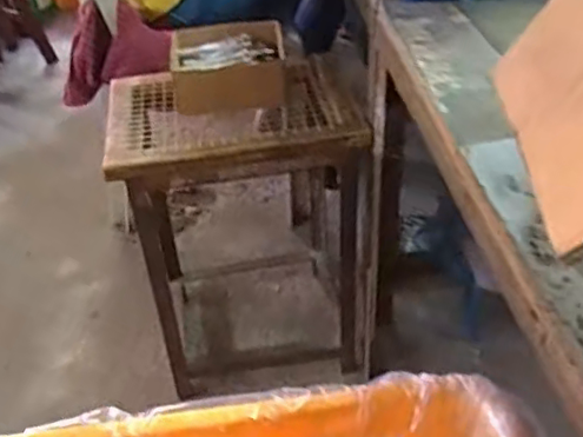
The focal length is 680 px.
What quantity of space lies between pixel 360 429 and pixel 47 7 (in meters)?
2.514

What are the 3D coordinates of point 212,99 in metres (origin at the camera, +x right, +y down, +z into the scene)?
(-0.110, -0.165, 0.941)

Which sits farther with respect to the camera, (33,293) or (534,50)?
(33,293)

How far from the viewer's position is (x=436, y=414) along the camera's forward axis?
522 mm

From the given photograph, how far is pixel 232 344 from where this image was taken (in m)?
1.239

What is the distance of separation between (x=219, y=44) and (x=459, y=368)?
0.653m

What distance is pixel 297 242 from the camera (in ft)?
4.938

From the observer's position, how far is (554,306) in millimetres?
395

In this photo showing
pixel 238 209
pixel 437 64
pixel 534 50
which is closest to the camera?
pixel 534 50

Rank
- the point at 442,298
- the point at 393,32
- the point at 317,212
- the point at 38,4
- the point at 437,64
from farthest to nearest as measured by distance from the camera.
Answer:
the point at 38,4 → the point at 317,212 → the point at 442,298 → the point at 393,32 → the point at 437,64

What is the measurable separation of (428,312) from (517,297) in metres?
0.736

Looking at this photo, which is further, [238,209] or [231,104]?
[238,209]

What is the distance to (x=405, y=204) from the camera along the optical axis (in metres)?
1.104

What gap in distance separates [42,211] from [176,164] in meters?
0.827

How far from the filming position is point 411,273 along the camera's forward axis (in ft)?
3.789

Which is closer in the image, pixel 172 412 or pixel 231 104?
pixel 172 412

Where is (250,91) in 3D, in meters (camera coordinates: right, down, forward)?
(-0.057, -0.174, 0.931)

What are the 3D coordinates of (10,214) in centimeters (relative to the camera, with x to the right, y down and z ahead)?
(-64.8, -0.8, 152.5)

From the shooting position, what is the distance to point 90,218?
1.544m

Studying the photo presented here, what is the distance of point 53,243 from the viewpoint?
1482 millimetres

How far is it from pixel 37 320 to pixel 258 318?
43.4 centimetres

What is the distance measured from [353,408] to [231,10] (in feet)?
2.878

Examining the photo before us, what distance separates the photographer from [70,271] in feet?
4.678
